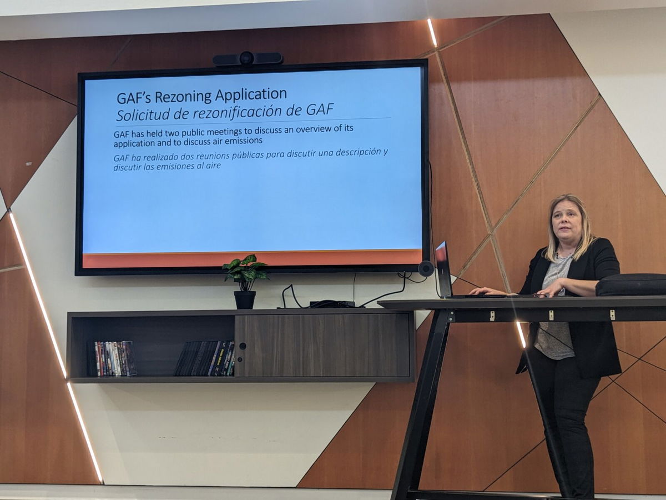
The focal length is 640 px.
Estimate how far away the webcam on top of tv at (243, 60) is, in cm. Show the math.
Edge pixels: (212, 60), (284, 57)
Physical size ≈ 37.0 cm
Apparent size = √((284 − 212)² + (60 − 57)²) = 72 px
Distance = focal length × physical size / apparent size = 640 × 37.0 / 72 = 328.9 cm
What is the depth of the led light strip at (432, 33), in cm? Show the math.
Edge pixels: (428, 18), (436, 47)
Physical size ≈ 15.5 cm
Apparent size = √((436 − 428)² + (47 − 18)²) = 30 px
Distance = focal length × physical size / apparent size = 640 × 15.5 / 30 = 330.7 cm
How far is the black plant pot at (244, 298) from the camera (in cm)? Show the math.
Edge pixels: (233, 294), (256, 294)
Physical size ≈ 10.4 cm
Apparent size = 256 − 233 = 23 px
Distance = focal length × physical size / apparent size = 640 × 10.4 / 23 = 289.4 cm
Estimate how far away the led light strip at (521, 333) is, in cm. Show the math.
Edge pixels: (518, 321), (524, 348)
Physical size ≈ 13.4 cm
Apparent size = √((524 − 518)² + (348 − 321)²) = 28 px
Distance = focal length × physical size / apparent size = 640 × 13.4 / 28 = 306.3 cm
